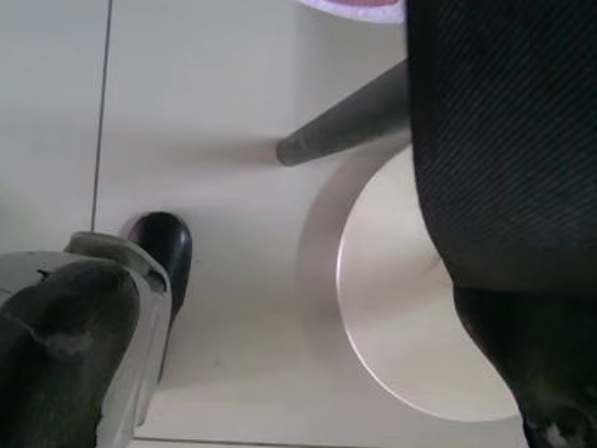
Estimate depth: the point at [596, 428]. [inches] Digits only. 2.7
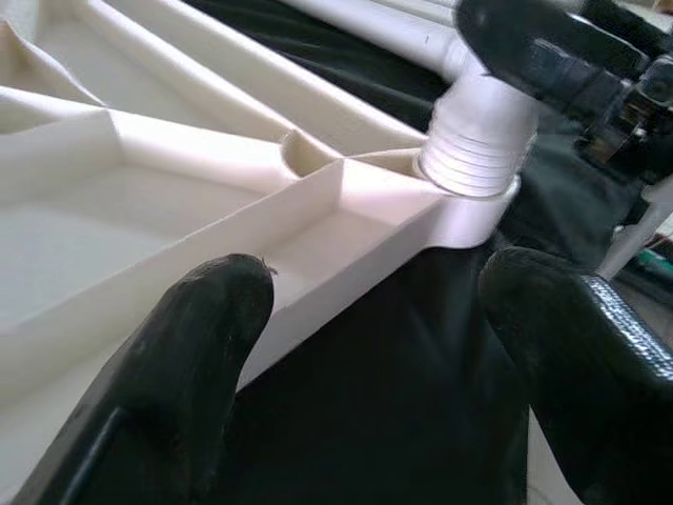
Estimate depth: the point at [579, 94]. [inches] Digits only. 6.0
